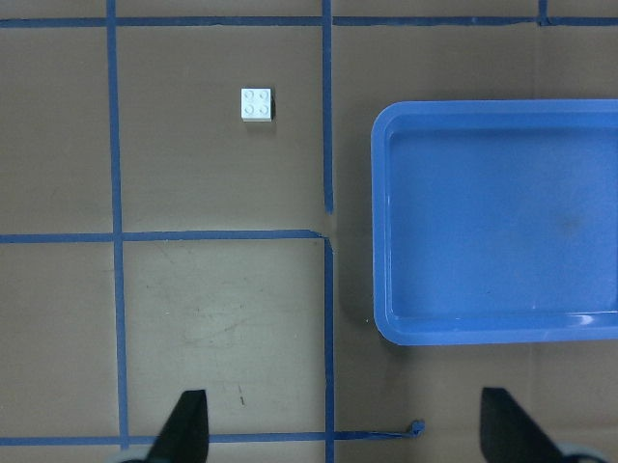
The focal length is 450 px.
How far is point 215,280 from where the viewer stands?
20.47 inches

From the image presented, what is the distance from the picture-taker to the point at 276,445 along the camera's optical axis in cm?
53.1

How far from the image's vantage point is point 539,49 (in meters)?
0.51

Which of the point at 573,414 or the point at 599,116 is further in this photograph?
the point at 573,414

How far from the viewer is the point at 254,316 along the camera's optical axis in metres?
0.52

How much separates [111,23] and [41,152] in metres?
0.17

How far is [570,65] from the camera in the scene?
514mm

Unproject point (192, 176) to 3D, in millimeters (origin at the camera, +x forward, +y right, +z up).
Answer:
(514, -139, 63)

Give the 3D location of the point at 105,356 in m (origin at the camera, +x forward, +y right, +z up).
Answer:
(0.522, -0.243, -0.147)

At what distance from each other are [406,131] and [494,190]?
0.407ft

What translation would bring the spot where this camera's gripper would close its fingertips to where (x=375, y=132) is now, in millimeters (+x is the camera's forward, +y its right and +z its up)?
(322, 55, 165)

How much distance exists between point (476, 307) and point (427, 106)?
238 millimetres

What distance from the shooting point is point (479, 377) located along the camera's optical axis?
530mm

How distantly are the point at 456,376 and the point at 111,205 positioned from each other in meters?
0.45

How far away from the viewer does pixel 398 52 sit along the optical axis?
0.51 meters

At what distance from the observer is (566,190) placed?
52.0 cm

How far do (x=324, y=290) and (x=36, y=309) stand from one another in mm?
336

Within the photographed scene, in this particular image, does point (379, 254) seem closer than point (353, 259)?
Yes

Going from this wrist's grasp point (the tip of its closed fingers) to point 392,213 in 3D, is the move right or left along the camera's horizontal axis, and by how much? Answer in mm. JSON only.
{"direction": "right", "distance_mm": 80}

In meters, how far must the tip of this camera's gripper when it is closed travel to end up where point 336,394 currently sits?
0.39

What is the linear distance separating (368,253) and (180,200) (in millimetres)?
226

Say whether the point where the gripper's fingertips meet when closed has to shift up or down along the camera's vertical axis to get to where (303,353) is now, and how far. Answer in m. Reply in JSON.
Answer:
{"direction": "down", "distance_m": 0.086}

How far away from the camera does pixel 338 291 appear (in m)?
0.52

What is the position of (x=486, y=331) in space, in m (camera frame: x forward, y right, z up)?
(0.497, 0.193, -0.112)

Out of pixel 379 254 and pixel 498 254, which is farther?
pixel 498 254
